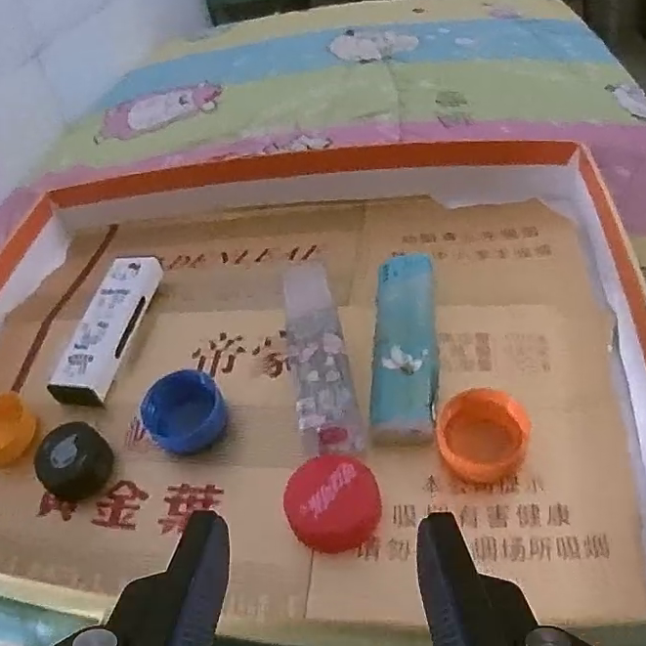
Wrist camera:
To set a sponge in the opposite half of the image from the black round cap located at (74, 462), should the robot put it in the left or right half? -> right
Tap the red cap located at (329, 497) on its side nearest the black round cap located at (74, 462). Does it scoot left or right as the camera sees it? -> right
